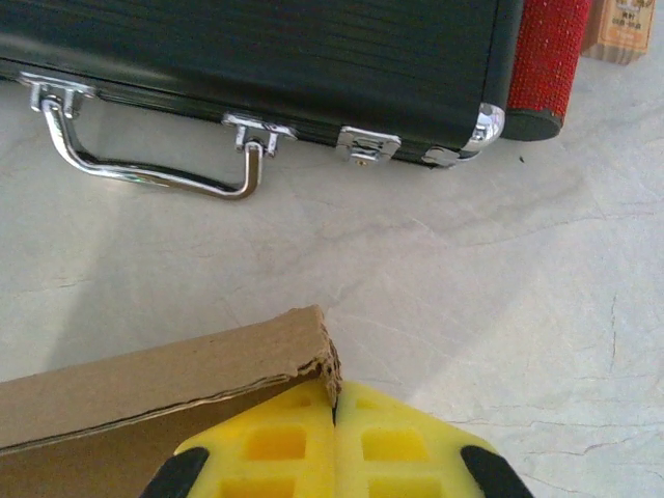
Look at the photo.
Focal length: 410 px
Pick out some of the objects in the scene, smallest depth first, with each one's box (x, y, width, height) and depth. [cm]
1. black briefcase: [0, 0, 522, 199]; 16.0 cm
2. red cylinder: [502, 0, 89, 141]; 19.3 cm

